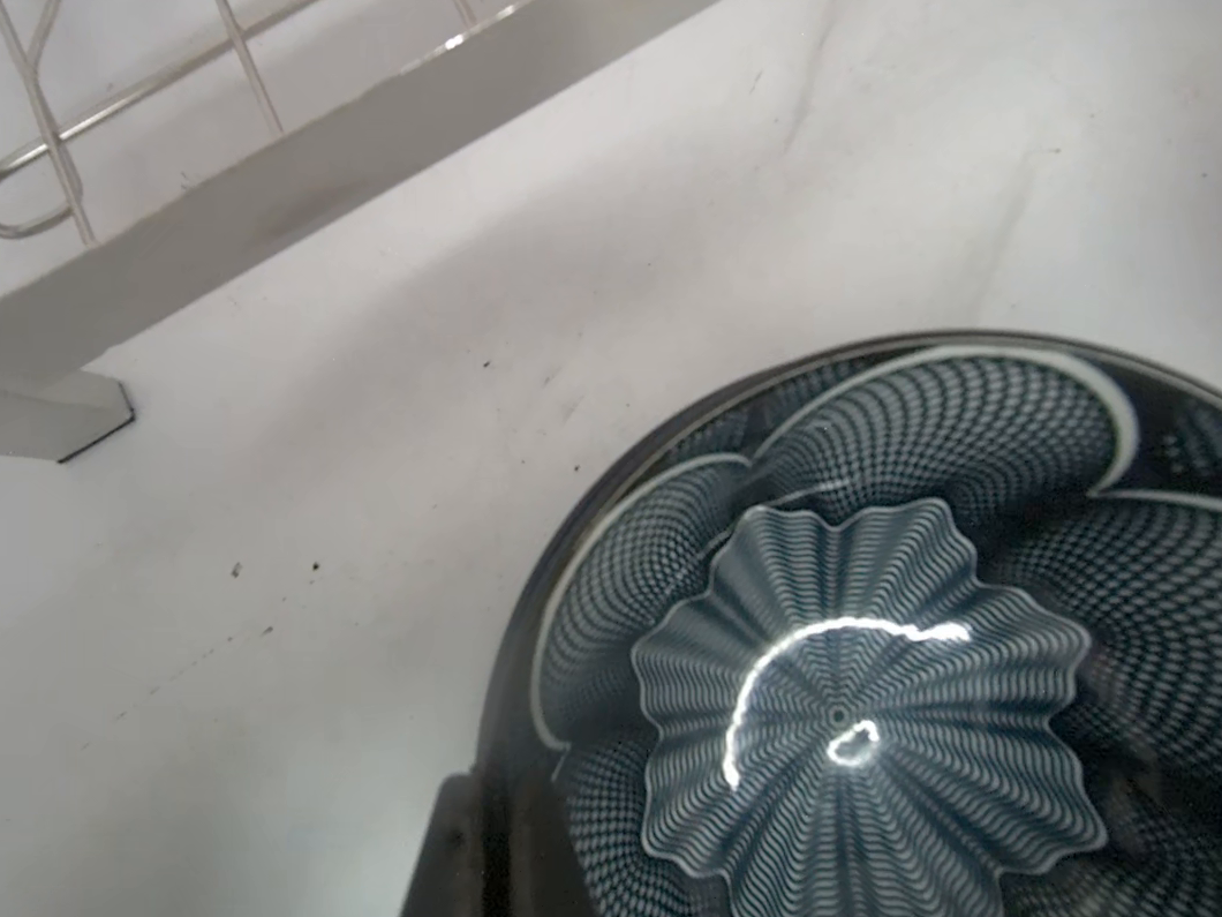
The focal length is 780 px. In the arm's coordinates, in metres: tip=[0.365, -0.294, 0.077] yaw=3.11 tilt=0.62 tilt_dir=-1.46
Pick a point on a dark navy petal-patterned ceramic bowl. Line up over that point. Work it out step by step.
Dark navy petal-patterned ceramic bowl: at (1004, 708)
Spot straight below the gripper: (523, 696)
Error right in the picture ≈ 0.083 m
Error up in the picture ≈ 0.005 m
Picture right, in the arm's axes = (cos(yaw), sin(yaw)) = (cos(3.11), sin(3.11)) = (-1.000, 0.032)
Picture up, in the arm's axes = (-sin(yaw), cos(yaw)) = (-0.032, -1.000)
Move = error right × picture right + error up × picture up = 0.083 × (-1.000, 0.032) + 0.005 × (-0.032, -1.000) = (-0.083, -0.002) m
Target = tip + move = (0.365, -0.294) + (-0.083, -0.002) = (0.282, -0.296) m
Length of the move = √((-0.083)² + (-0.002)²) = 0.083 m
Lined up to begin with (within 0.02 m)? 0.083 ≥ 0.02, so no
